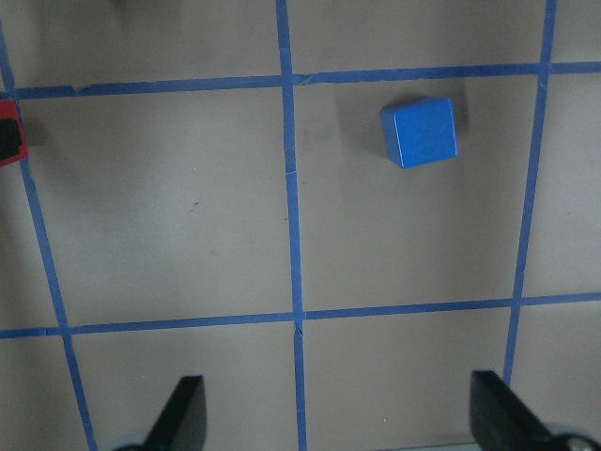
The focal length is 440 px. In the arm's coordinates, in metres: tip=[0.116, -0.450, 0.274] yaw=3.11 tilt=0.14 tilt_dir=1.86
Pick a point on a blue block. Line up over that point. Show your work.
Blue block: pixel (420, 126)
Spot straight below the gripper: (302, 216)
Offset right in the picture ≈ 0.096 m
Offset up in the picture ≈ 0.086 m
Picture right, in the arm's axes = (cos(yaw), sin(yaw)) = (cos(3.11), sin(3.11)) = (-1.000, 0.032)
Picture up, in the arm's axes = (-sin(yaw), cos(yaw)) = (-0.032, -1.000)
Move = offset right × picture right + offset up × picture up = 0.096 × (-1.000, 0.032) + 0.086 × (-0.032, -1.000) = (-0.099, -0.083) m
Goal = tip + move = (0.116, -0.450) + (-0.099, -0.083) = (0.017, -0.533) m
Length of the move = √((-0.099)² + (-0.083)²) = 0.129 m
Lined up before the move (within 0.02 m)? 0.129 ≥ 0.02, so no
